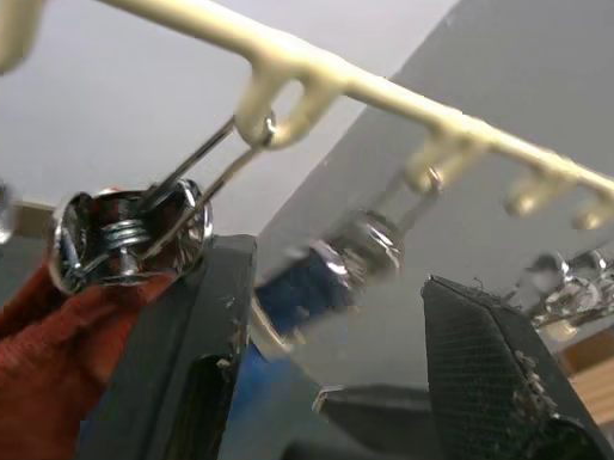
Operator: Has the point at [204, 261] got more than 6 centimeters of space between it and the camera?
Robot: yes
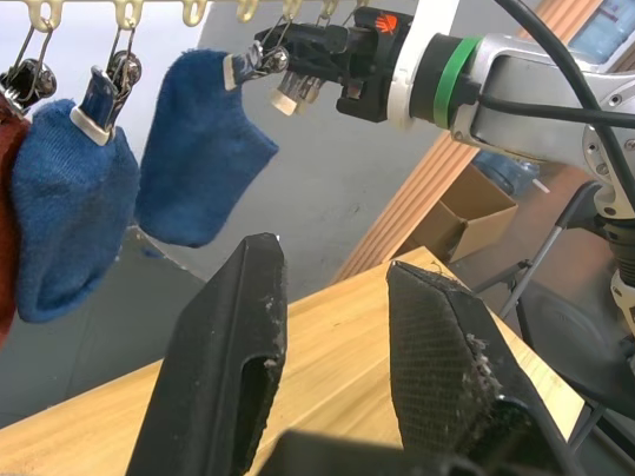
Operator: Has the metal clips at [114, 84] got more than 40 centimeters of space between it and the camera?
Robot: no
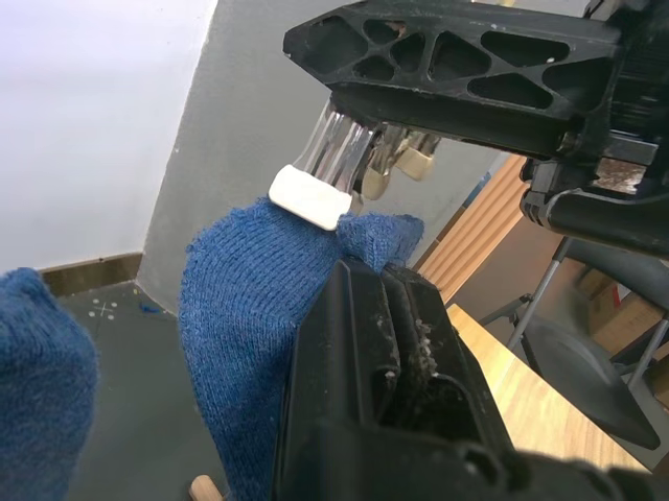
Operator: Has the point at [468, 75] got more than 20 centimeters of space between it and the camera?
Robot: no
